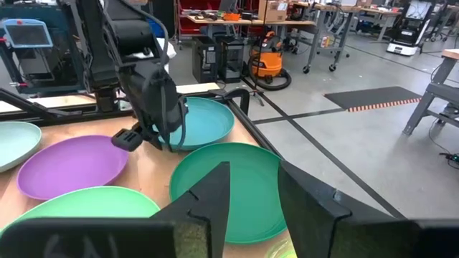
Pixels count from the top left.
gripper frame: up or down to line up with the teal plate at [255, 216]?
down
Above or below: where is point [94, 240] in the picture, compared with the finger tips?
below
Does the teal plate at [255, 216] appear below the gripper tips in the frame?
yes
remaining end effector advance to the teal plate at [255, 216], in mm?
229 millimetres
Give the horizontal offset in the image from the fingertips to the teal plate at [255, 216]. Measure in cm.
3.3 centimetres right
